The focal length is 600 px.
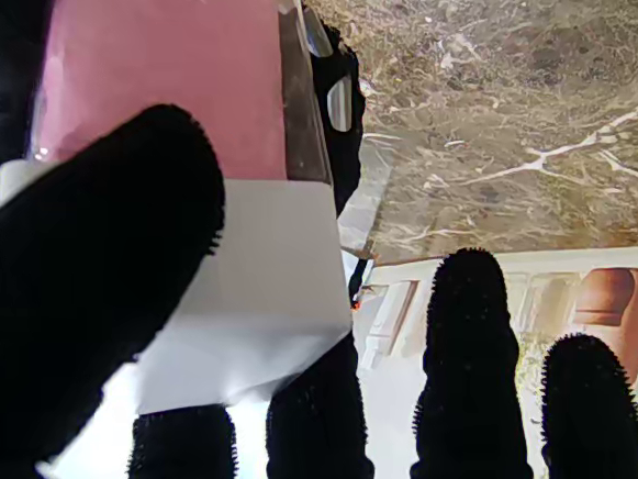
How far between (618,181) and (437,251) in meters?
0.383

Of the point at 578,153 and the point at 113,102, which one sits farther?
the point at 578,153

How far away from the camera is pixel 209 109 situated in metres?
0.119

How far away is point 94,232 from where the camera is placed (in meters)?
0.068

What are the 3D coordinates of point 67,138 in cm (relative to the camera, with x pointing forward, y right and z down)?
(10.7, -4.6, -1.8)

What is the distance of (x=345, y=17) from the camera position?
16.29 inches

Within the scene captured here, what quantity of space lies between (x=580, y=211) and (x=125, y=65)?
549mm

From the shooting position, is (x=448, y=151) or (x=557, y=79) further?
(x=448, y=151)

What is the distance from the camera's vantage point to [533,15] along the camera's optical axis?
355 mm

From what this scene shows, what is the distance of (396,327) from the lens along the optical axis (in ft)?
3.525

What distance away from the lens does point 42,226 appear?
0.214 feet

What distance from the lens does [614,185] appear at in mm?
513

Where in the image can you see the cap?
[255,290]

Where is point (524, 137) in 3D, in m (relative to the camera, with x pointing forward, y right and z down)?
(0.485, 0.162, -0.080)

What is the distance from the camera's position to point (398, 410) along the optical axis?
3.154 feet

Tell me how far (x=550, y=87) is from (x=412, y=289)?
27.70 inches

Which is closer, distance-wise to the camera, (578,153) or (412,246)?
(578,153)

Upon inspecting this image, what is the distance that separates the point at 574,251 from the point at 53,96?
681 millimetres
